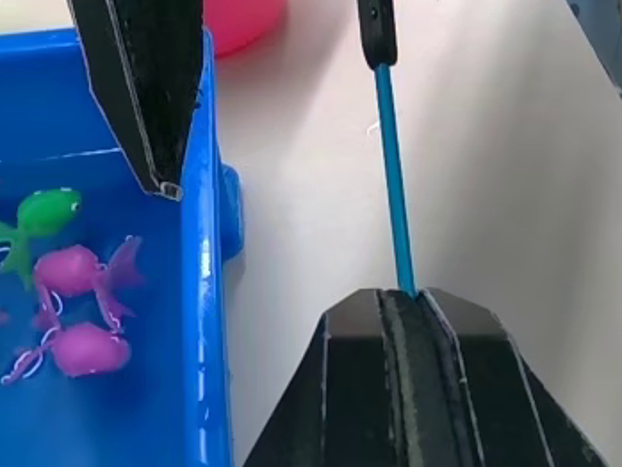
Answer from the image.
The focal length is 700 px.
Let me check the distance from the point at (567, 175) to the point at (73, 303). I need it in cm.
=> 20.5
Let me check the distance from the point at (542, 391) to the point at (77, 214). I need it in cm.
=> 22.9
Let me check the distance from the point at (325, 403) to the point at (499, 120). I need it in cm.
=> 28.0
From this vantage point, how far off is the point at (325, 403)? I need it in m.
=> 0.064
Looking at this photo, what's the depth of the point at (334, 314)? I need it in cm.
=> 7.8
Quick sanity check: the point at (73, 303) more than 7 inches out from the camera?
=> Yep.
